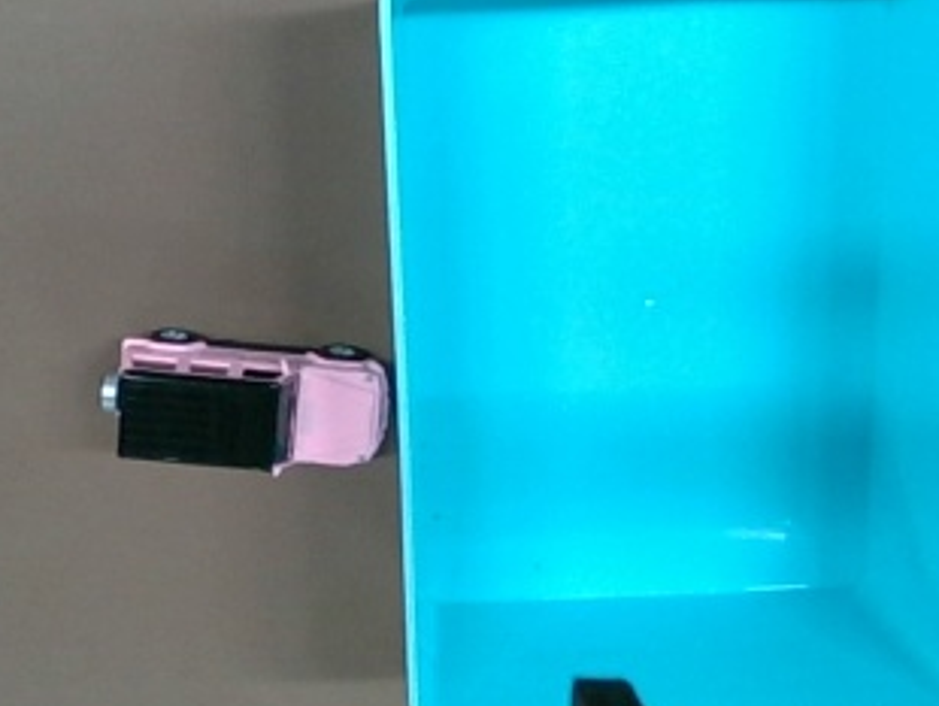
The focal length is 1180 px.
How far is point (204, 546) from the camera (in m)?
0.546
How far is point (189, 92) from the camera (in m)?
0.505
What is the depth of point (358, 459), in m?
0.512
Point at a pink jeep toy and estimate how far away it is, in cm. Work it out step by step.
Pixel: (195, 401)
Opposite edges: (239, 465), (250, 344)
Apparent span = √((250 - 239)² + (465 - 344)²) = 121 px
Actual span ≈ 5.2 cm
Depth = focal length × actual span / apparent span = 1180 × 5.2 / 121 = 50.7 cm
